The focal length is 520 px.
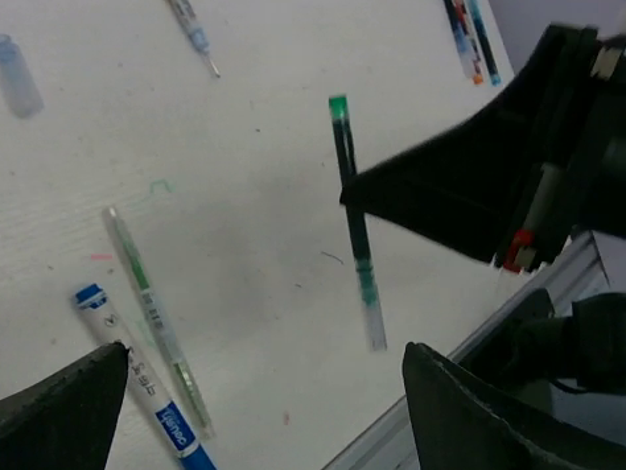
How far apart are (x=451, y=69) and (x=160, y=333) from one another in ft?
1.501

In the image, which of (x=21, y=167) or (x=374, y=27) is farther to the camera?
(x=374, y=27)

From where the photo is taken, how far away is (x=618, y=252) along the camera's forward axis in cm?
73.7

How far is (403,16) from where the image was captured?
1.818 ft

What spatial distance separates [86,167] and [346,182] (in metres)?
0.156

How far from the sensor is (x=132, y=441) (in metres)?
0.283

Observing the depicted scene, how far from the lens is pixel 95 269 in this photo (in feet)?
0.954

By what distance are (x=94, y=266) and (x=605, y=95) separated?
26.0 cm

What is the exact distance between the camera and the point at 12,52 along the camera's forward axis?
28.6 cm

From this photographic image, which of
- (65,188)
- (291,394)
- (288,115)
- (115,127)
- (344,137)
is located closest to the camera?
(344,137)

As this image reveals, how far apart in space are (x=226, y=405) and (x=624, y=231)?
24.3cm

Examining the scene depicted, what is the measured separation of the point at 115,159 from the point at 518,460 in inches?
11.56

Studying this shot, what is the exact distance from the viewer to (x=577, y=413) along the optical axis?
62.2cm

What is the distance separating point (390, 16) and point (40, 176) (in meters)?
0.394

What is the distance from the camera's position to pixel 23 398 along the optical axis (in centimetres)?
9.6

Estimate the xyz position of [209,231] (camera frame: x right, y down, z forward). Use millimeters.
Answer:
(-70, -2, 345)

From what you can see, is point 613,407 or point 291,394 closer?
point 291,394

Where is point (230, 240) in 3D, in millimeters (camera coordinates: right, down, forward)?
(-57, 4, 355)

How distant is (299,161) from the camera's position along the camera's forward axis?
413mm

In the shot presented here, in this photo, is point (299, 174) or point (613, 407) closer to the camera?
point (299, 174)

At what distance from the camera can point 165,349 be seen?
302mm

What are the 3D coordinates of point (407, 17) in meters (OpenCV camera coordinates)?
(0.100, -0.230, 0.559)

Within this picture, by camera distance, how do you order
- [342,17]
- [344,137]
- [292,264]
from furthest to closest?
[342,17]
[292,264]
[344,137]
